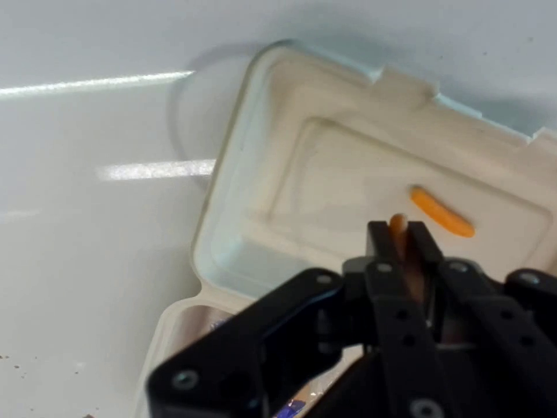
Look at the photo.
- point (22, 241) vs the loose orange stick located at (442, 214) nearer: loose orange stick located at (442, 214)
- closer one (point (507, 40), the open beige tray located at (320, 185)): point (507, 40)
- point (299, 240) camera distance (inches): 10.7
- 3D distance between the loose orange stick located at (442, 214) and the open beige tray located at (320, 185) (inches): 2.9
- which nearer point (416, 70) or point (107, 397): point (416, 70)
